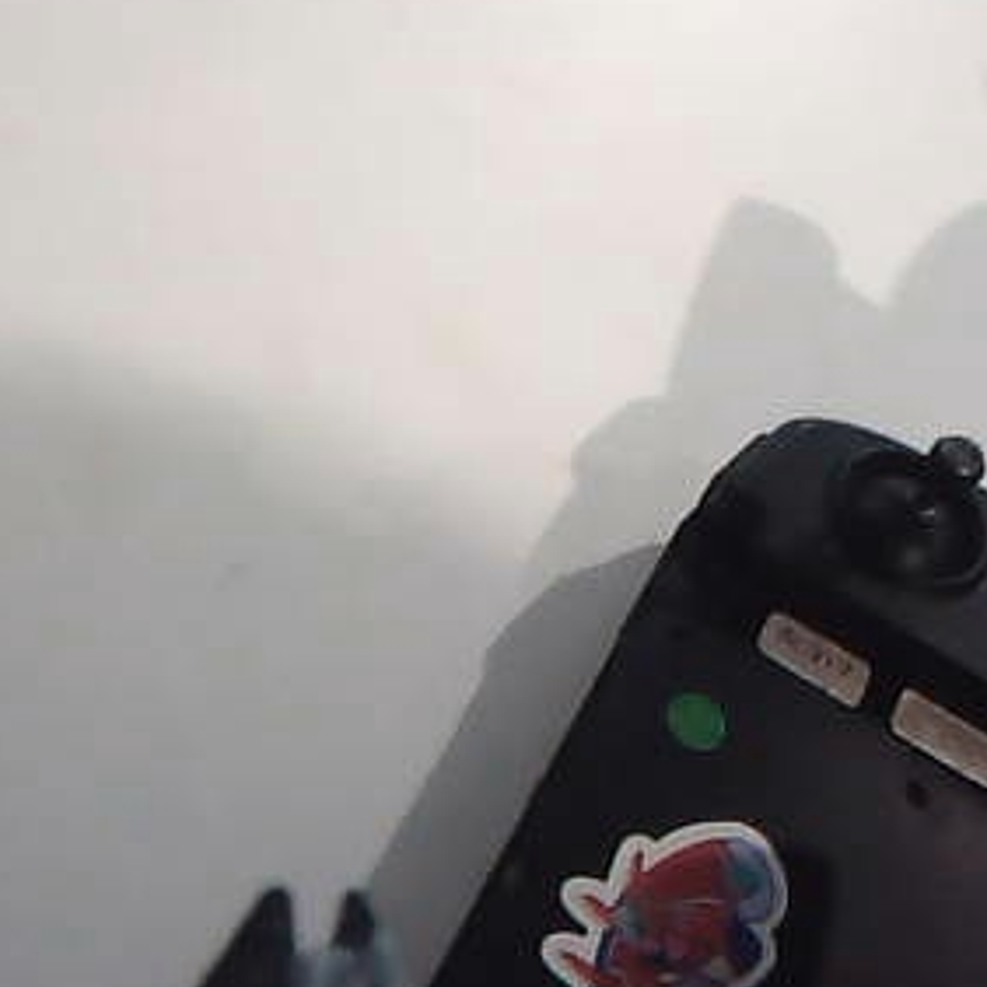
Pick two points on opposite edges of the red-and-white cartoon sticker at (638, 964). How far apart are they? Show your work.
Real size ≈ 3.6 cm
Opposite edges: (547, 964), (771, 964)
Size in the image = 771 - 547 = 224 px
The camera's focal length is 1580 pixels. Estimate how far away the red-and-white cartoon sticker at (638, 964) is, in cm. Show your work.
Depth = focal length × real size / size in the image = 1580 × 3.6 / 224 = 25.4 cm
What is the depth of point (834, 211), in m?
0.409
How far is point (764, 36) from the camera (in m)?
0.451
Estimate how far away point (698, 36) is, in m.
0.442
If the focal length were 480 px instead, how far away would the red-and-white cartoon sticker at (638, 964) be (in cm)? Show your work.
Depth = focal length × real size / size in the image = 480 × 3.6 / 224 = 7.7 cm
